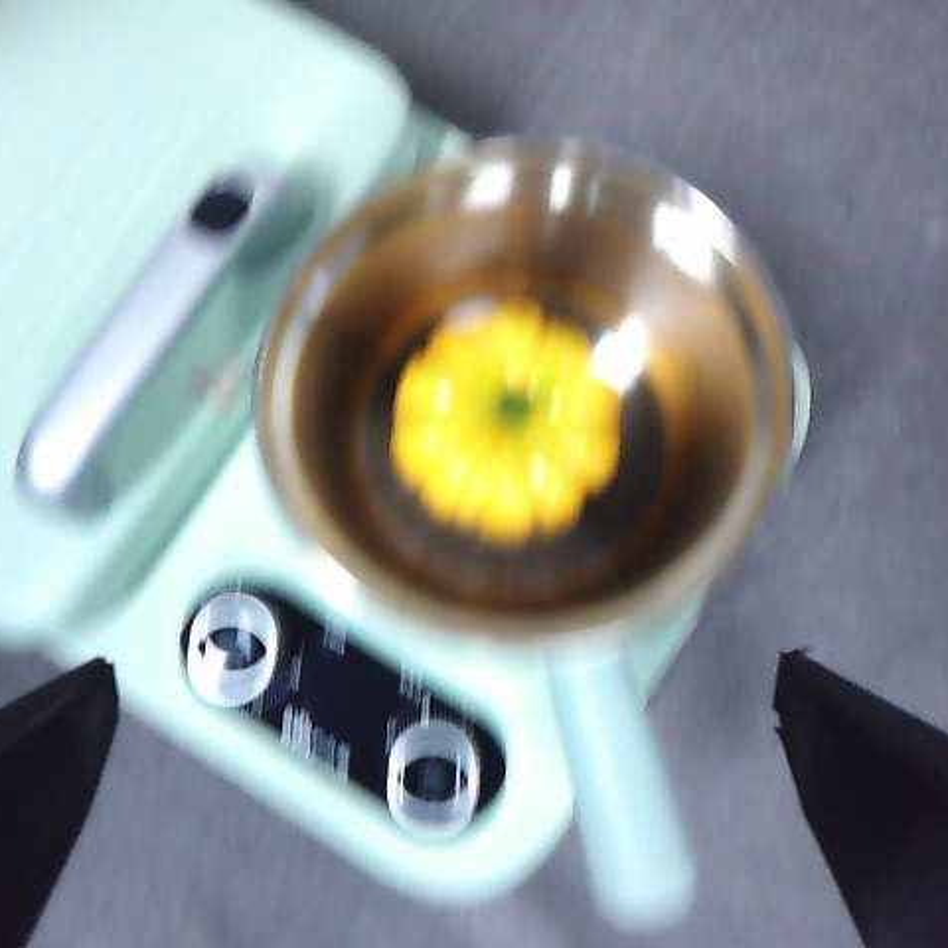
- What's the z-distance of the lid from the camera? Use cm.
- Depth: 32.0 centimeters.
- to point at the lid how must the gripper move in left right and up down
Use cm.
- Move 13.4 centimeters left and 6.9 centimeters up to align with the lid.
